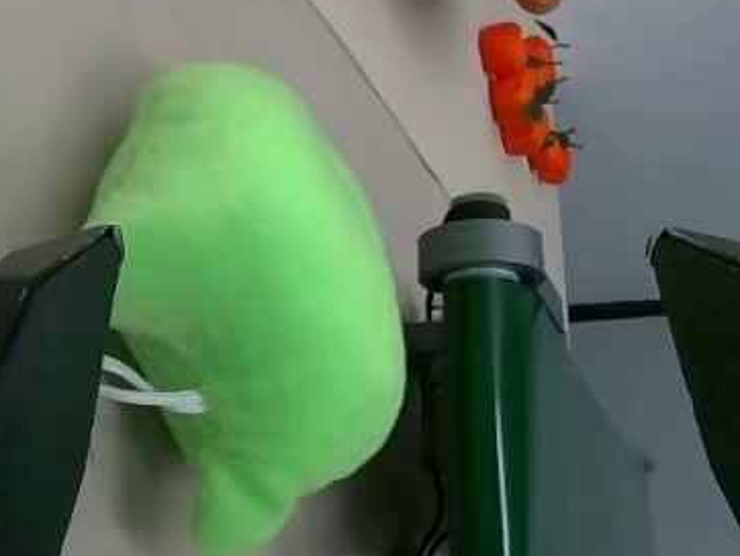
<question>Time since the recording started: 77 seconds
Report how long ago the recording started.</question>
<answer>The recording started 77 seconds ago.</answer>
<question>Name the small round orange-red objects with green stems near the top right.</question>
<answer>Tomatoes or similar fruit</answer>
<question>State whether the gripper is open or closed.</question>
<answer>Open</answer>
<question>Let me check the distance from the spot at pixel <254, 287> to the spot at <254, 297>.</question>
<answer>Approximately 0.2 centimetres.</answer>
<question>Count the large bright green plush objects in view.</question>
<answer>One</answer>
